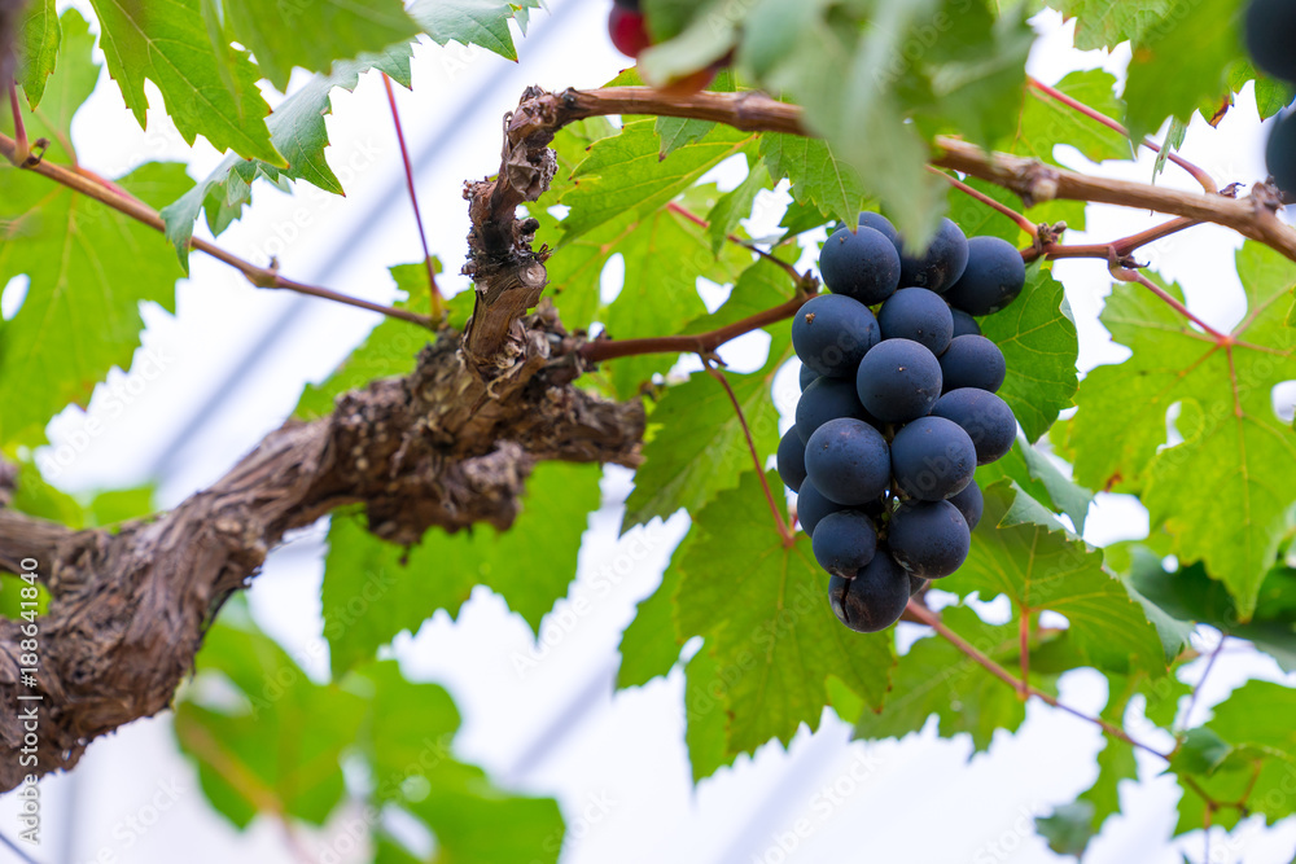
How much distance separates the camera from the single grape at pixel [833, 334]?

35.6 cm

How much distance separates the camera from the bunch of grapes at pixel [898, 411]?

34.9 cm

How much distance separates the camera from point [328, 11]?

30.2 cm

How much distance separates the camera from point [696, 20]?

25.5 cm

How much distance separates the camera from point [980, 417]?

35.2 cm

